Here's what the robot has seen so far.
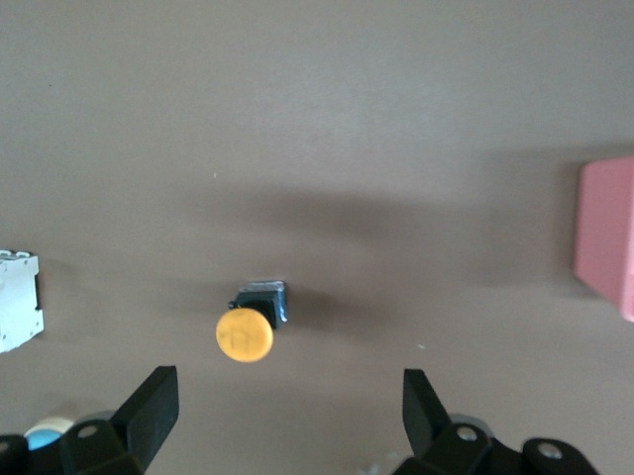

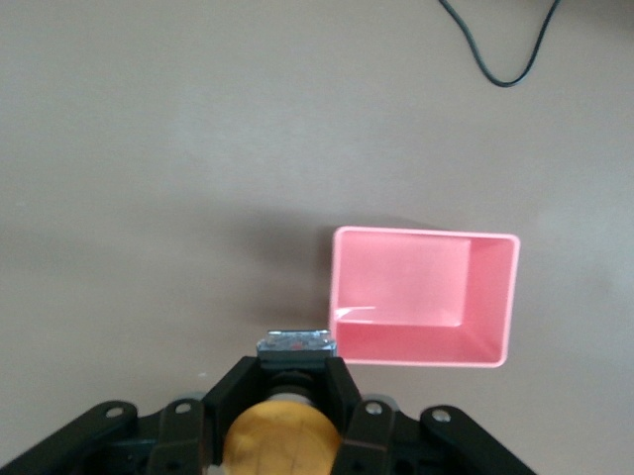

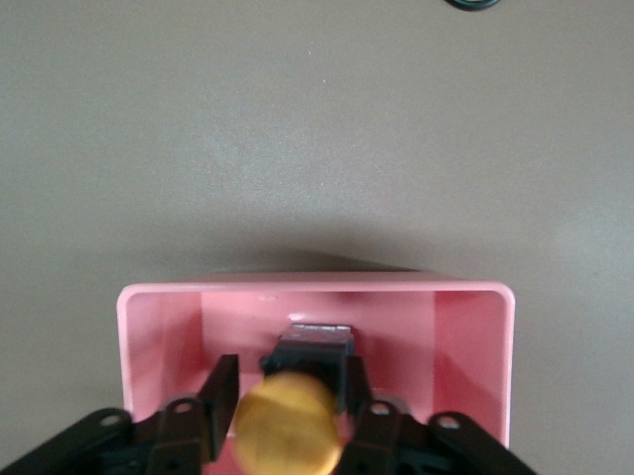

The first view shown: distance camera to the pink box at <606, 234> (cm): 26
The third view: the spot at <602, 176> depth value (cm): 20
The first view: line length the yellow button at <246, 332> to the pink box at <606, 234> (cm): 26
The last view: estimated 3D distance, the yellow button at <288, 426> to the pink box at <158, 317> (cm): 7
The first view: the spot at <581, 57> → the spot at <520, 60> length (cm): 4
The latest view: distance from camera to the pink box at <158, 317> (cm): 16
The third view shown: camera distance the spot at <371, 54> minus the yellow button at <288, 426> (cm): 7
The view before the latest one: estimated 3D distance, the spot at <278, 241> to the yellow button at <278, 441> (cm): 25
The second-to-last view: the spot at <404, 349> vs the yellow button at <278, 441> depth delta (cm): 21
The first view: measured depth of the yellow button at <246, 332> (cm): 26
